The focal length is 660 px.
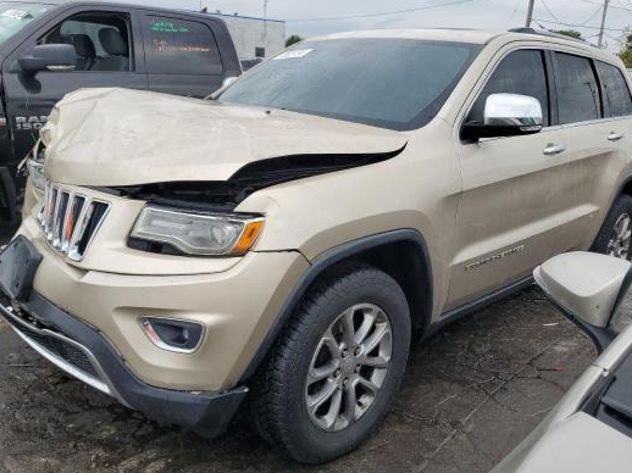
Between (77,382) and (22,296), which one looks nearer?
(22,296)

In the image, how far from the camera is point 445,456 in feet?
8.99

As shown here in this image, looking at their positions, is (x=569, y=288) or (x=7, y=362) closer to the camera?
(x=569, y=288)

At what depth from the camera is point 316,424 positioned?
8.18 ft

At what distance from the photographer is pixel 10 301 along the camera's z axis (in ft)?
8.46

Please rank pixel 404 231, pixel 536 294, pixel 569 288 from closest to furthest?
pixel 569 288
pixel 404 231
pixel 536 294

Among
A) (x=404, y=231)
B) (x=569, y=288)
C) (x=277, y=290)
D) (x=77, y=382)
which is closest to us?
(x=569, y=288)

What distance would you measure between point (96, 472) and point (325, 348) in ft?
3.28

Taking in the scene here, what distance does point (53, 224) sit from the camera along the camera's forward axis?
252cm

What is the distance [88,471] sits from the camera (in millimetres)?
2522

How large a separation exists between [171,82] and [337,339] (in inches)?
151

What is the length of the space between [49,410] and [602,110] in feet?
12.5

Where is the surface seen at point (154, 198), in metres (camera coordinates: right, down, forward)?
(-0.55, -0.13, 2.26)

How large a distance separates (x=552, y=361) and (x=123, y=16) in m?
4.27

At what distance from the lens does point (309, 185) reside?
233 centimetres

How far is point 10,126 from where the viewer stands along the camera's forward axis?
4712 millimetres

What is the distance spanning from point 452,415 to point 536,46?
2.13 metres

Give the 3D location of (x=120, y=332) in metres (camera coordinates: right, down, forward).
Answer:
(-0.64, 0.31, 2.15)

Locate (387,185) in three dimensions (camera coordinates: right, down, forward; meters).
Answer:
(0.28, -0.20, 2.58)

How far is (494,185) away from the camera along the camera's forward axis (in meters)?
3.16

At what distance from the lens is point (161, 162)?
2216 millimetres

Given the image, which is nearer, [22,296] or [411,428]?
[22,296]

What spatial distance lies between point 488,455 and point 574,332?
1722mm
